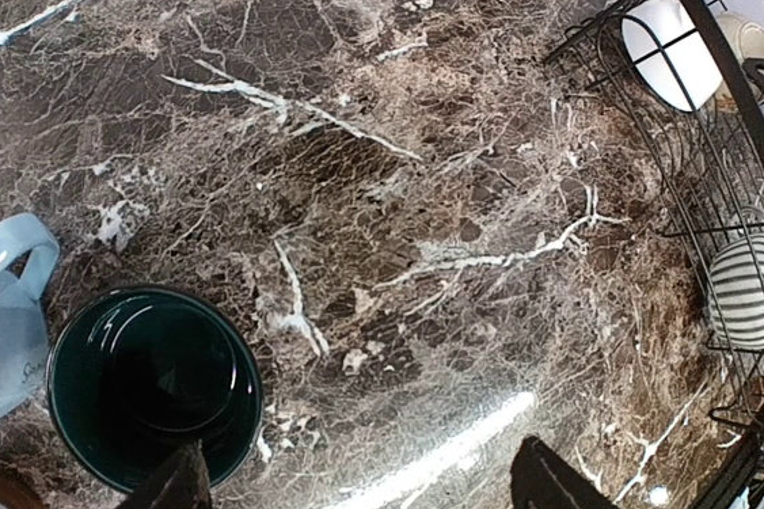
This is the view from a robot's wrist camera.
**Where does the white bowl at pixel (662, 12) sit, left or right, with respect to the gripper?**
right

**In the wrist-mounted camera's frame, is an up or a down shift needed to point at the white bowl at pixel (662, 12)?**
up

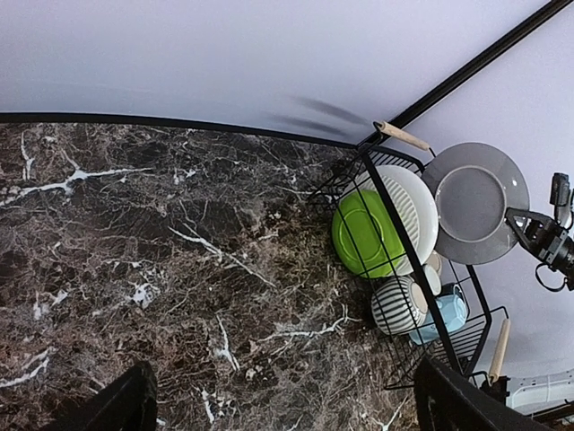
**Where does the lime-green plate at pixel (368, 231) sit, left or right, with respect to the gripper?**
right

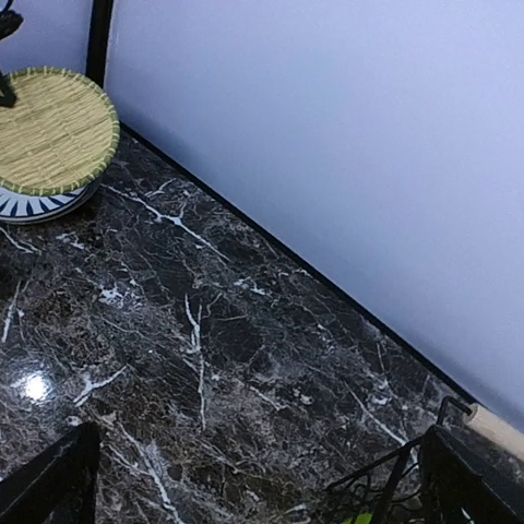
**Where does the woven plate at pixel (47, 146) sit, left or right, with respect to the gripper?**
left

